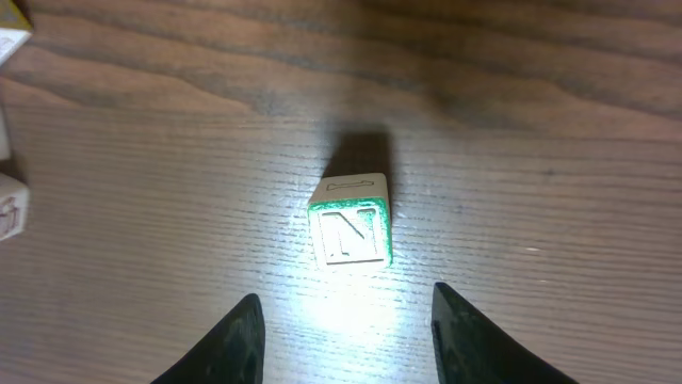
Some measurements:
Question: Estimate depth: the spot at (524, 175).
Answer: Somewhere near 14.5 cm.

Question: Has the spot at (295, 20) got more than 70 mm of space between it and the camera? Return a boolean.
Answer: true

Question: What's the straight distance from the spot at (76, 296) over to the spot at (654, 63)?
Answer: The distance is about 29.7 cm.

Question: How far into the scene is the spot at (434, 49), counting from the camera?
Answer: Depth: 13.4 cm.

